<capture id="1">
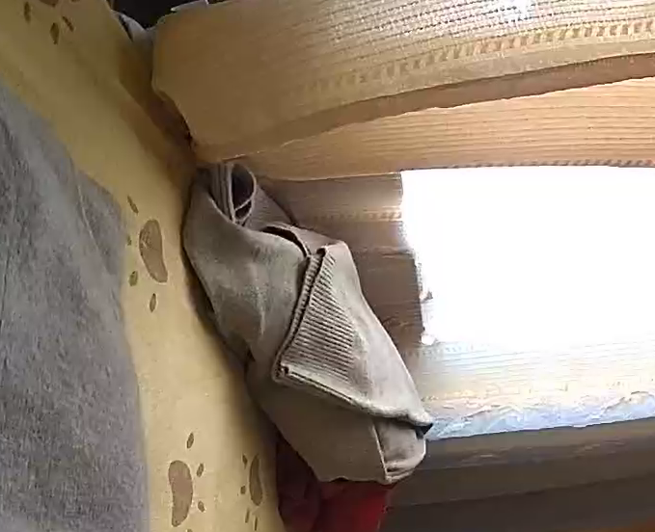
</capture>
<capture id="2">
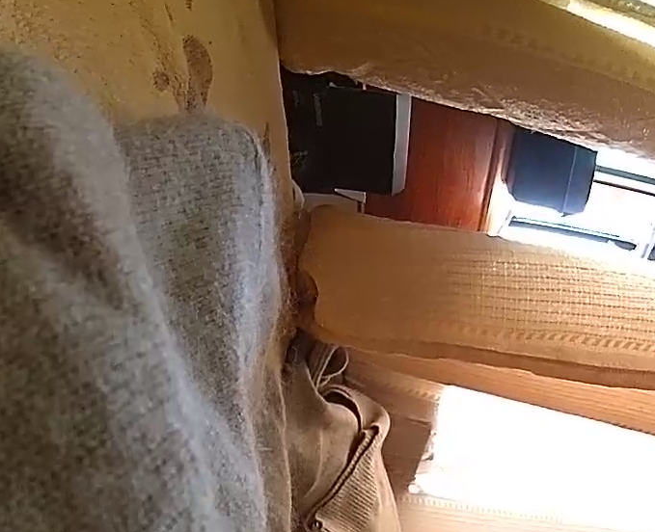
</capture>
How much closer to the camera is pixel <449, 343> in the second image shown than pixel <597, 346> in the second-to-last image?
0.301m
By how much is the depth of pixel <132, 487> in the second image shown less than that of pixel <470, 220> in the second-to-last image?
0.577m
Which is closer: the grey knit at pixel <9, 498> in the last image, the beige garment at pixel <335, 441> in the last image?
The grey knit
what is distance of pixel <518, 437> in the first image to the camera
Around 0.737m
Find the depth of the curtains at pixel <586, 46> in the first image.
Around 0.306m
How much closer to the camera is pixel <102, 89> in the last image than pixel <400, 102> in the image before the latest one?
0.219m
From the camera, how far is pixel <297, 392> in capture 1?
Around 0.482m
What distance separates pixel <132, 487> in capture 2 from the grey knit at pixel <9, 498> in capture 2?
Around 0.013m
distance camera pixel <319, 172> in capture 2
Around 0.438m
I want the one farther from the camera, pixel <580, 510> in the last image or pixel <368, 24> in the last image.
Pixel <580, 510> in the last image
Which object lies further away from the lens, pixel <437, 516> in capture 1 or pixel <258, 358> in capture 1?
Pixel <437, 516> in capture 1
